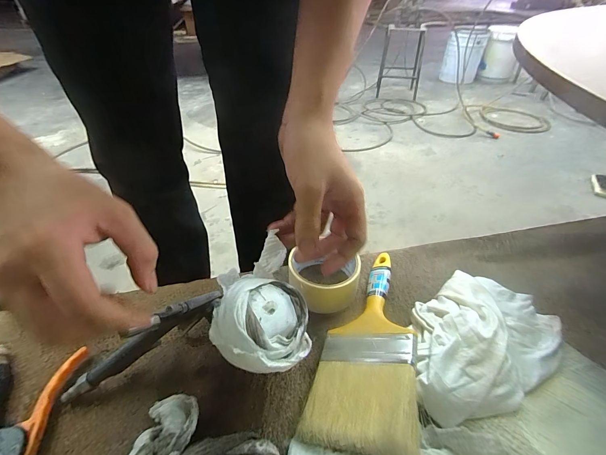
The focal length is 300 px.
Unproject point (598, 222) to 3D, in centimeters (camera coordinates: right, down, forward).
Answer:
(49.3, -0.9, 50.7)

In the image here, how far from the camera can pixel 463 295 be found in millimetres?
336

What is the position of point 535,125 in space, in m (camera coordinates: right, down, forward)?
(1.423, -0.626, 1.860)

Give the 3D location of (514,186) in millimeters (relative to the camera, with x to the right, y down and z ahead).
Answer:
(914, -176, 1311)

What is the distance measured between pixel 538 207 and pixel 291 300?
4.195ft

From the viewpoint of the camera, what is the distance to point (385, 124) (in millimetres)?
1836

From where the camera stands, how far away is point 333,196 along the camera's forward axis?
0.940 ft

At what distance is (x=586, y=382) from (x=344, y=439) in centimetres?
23.3

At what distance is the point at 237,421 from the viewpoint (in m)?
0.279

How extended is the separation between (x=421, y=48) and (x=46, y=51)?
2363 mm

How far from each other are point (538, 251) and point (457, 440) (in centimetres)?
33.3

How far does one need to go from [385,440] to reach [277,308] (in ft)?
0.408

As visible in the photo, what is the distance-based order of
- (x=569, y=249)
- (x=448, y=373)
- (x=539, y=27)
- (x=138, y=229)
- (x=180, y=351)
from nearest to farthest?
(x=138, y=229) → (x=448, y=373) → (x=180, y=351) → (x=569, y=249) → (x=539, y=27)

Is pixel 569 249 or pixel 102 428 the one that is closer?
pixel 102 428

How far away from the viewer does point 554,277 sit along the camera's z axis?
40.6 centimetres

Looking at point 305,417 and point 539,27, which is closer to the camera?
point 305,417

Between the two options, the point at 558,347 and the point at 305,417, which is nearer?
the point at 305,417

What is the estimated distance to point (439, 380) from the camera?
0.839 ft

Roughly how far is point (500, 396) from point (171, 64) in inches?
21.57

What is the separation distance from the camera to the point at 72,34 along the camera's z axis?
37.1cm

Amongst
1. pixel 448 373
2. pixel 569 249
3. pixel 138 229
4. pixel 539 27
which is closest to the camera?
pixel 138 229

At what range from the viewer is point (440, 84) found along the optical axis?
2238 mm

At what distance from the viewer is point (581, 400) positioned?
0.266 m
